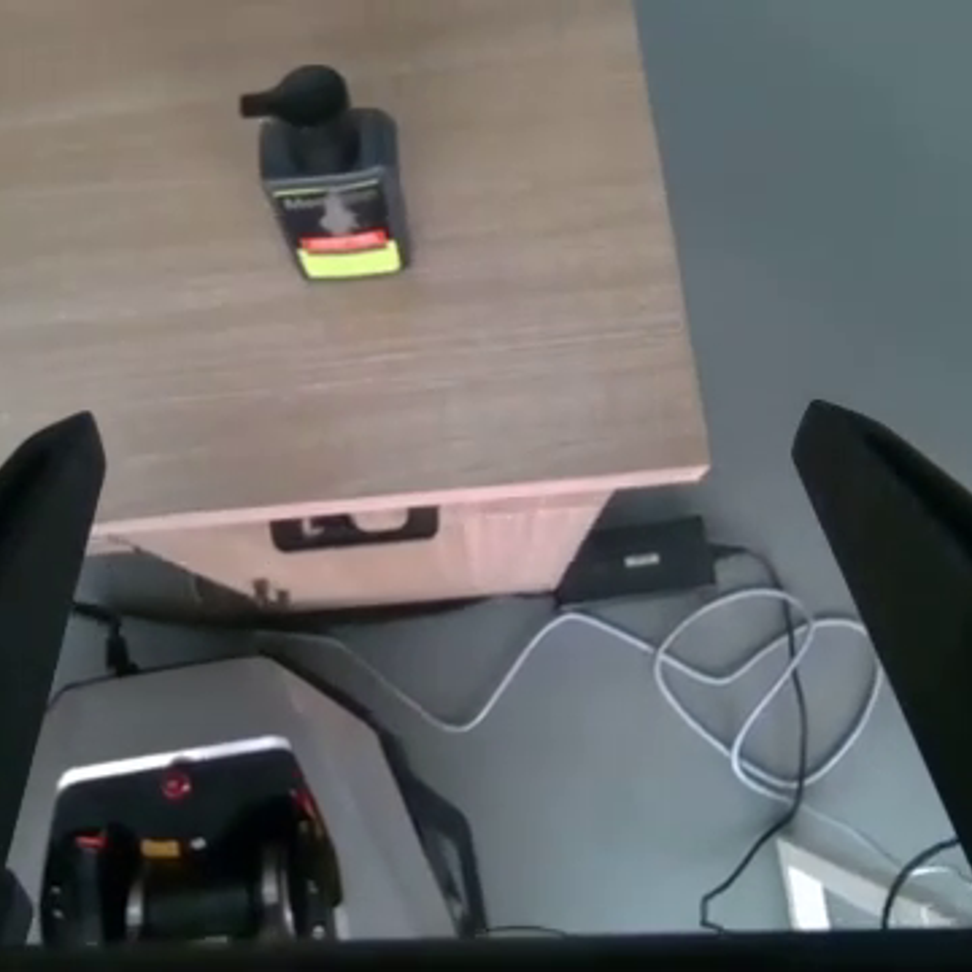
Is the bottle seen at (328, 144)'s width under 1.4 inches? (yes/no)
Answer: No.
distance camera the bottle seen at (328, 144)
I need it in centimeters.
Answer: 38.1
